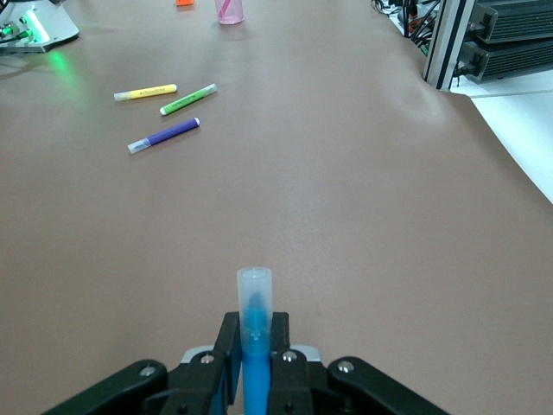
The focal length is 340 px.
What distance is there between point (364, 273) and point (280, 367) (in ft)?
0.91

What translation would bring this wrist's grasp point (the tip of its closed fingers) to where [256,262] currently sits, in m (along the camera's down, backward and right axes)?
(0.003, -0.228, -0.015)

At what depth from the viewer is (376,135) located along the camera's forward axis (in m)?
0.56

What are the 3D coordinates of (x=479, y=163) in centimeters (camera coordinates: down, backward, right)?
(-6.6, -48.8, 29.6)

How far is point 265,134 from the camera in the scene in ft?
1.90

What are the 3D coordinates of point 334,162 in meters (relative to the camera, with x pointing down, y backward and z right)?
(-0.070, -0.511, 0.086)

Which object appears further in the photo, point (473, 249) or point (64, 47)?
point (64, 47)

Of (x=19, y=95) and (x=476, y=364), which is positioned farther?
(x=19, y=95)

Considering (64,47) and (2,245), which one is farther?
(64,47)

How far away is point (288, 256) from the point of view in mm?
395

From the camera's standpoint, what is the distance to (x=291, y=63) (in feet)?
2.56

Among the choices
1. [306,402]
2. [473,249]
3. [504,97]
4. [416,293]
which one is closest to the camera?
[306,402]

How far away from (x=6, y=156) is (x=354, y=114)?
24.63 inches

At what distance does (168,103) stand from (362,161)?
0.42 metres

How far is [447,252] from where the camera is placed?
38.4 cm

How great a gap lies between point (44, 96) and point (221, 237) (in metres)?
0.63

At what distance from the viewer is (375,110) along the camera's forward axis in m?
0.61

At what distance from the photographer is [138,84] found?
2.477 ft

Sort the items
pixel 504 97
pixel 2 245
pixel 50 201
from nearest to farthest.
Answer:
pixel 2 245 < pixel 50 201 < pixel 504 97

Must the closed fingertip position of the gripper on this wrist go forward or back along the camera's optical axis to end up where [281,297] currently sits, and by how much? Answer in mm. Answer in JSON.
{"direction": "forward", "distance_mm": 194}

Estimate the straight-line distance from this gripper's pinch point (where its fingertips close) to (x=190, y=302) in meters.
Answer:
0.22

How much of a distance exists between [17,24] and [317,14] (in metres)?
0.85

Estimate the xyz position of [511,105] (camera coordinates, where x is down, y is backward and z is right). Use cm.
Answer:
(-18.4, -59.3, 41.6)

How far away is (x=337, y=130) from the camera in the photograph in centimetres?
57.0

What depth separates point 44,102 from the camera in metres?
0.73

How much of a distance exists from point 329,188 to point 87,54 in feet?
2.76

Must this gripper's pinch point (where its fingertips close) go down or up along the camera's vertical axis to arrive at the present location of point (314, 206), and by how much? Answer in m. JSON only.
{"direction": "up", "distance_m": 0.063}
